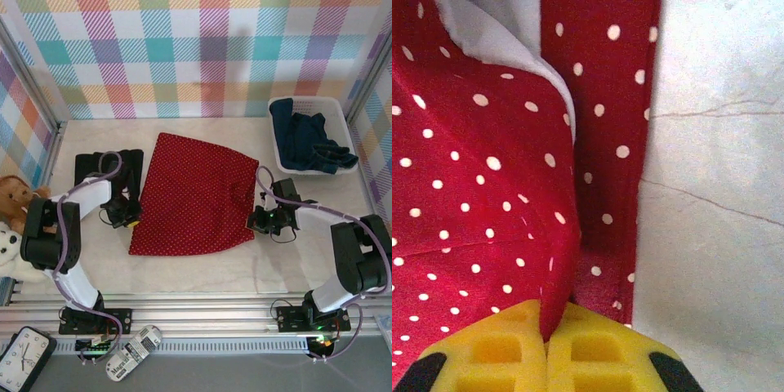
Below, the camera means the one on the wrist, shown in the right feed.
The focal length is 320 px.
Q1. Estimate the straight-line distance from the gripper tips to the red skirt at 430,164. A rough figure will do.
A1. 6 cm.

